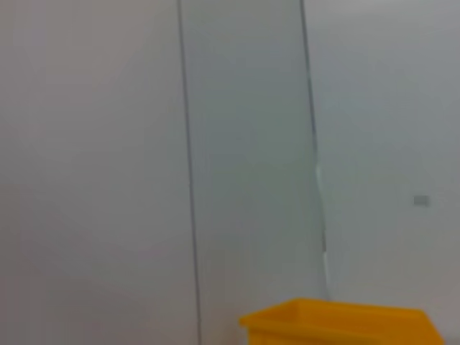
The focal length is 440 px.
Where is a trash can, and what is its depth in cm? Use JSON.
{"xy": [338, 322], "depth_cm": 59.4}
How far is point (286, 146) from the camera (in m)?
0.841
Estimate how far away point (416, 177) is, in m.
0.827
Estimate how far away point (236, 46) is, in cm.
74.4
